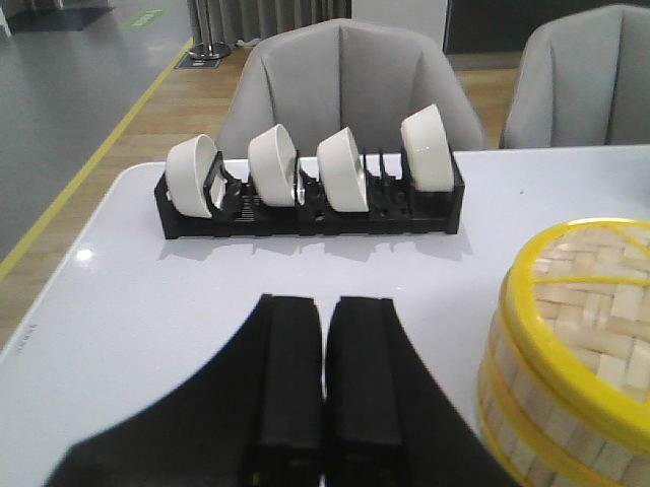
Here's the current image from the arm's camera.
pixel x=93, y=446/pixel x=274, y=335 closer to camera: pixel x=93, y=446
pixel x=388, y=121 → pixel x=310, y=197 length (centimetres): 33
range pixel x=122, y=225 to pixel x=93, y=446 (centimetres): 69
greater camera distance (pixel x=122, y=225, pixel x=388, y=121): pixel x=388, y=121
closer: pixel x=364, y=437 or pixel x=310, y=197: pixel x=364, y=437
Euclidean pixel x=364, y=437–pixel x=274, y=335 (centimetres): 3
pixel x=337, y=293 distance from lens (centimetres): 59
